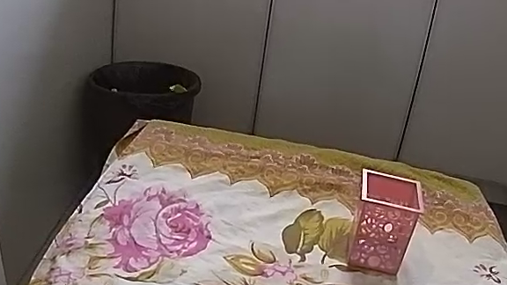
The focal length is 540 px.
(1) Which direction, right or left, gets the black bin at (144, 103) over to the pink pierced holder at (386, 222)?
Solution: Right
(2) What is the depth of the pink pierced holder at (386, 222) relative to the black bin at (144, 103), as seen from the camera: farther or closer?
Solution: Closer
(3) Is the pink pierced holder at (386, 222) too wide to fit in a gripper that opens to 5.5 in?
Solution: No
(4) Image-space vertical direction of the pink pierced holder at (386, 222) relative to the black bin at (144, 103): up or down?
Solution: Down
